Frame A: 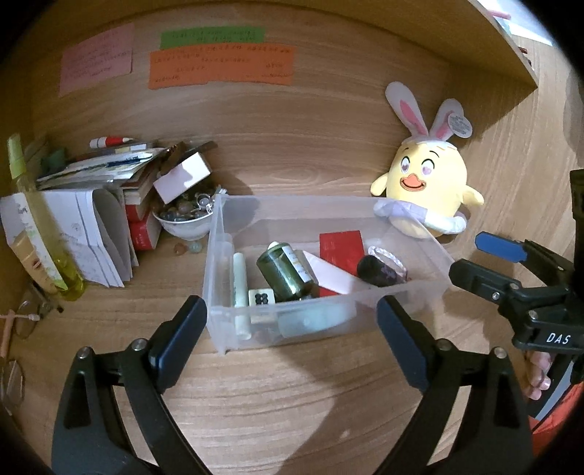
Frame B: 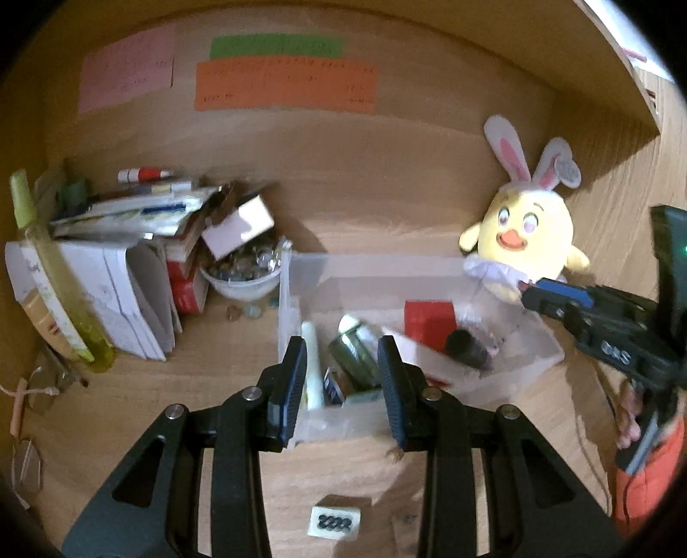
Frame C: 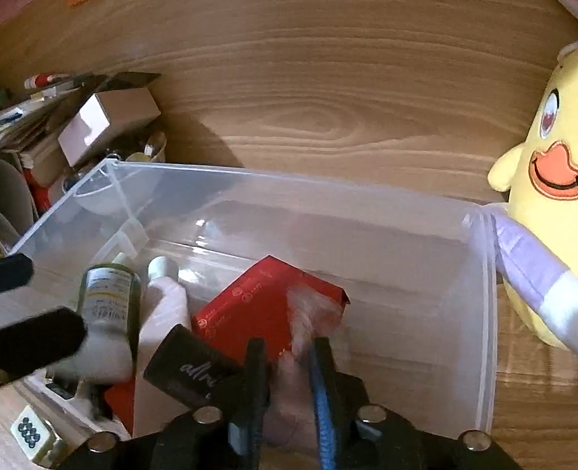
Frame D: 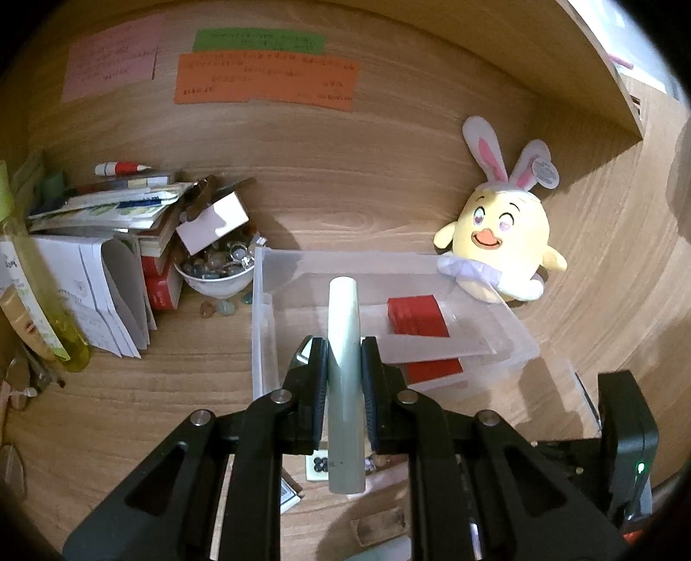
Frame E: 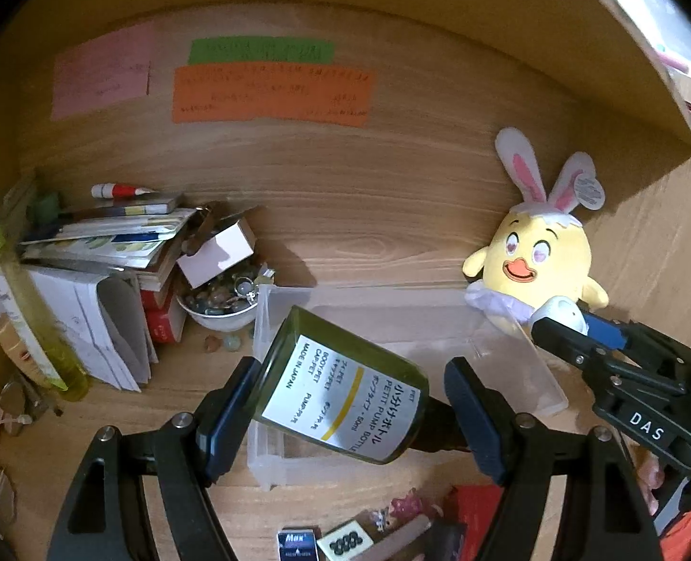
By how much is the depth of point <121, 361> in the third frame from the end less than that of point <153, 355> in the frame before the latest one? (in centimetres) 6.3
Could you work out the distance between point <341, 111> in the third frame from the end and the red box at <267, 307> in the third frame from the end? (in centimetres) 17.0
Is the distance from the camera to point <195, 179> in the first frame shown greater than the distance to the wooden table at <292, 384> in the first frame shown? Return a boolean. true
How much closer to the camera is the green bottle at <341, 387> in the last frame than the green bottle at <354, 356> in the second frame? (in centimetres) 12.9
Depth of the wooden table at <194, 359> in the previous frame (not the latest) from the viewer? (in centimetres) 22.1
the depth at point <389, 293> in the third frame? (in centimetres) 20.8
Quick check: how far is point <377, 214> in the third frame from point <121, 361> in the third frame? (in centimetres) 15.3
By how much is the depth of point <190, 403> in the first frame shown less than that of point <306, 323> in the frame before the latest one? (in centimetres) 14.9
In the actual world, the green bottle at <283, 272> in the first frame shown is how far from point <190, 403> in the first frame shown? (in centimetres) 15.4
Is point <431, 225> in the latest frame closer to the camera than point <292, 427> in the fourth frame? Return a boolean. false
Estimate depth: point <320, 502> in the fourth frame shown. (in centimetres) 14.6
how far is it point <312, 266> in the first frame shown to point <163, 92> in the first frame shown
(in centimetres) 31.7
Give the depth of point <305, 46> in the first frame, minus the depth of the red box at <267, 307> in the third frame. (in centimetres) 7.2
